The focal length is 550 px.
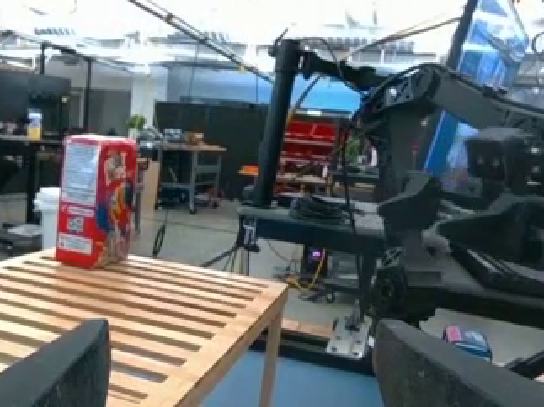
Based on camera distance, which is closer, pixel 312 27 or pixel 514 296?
pixel 514 296

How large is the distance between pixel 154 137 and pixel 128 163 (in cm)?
478.4

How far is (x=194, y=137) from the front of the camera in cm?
528.0

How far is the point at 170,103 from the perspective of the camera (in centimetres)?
528.7

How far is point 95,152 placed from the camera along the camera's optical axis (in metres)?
0.48

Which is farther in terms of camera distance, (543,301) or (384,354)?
(543,301)

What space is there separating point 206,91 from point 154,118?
1.866 feet

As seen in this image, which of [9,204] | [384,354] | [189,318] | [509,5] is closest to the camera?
[384,354]

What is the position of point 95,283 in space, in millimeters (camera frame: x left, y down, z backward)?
(153, 69, -451)

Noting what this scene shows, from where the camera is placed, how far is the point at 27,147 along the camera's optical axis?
368.7 centimetres

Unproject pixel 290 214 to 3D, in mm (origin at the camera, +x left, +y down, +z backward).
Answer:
(-37, 27, -1276)

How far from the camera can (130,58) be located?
5160 mm

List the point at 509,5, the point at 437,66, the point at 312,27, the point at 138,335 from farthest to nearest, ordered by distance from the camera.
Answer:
the point at 312,27 → the point at 509,5 → the point at 437,66 → the point at 138,335

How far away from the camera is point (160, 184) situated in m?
5.50

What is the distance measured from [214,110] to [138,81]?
0.78 metres

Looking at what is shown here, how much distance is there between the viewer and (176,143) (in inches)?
206.02

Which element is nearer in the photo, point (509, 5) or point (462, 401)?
point (462, 401)

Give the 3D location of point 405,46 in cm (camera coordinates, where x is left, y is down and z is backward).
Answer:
(-114.7, -138.5, -517.3)

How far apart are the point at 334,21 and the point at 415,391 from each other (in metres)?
5.29

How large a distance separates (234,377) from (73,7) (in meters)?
5.15

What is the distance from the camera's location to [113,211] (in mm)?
511

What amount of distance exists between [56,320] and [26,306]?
3.8cm

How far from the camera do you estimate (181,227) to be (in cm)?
534.2
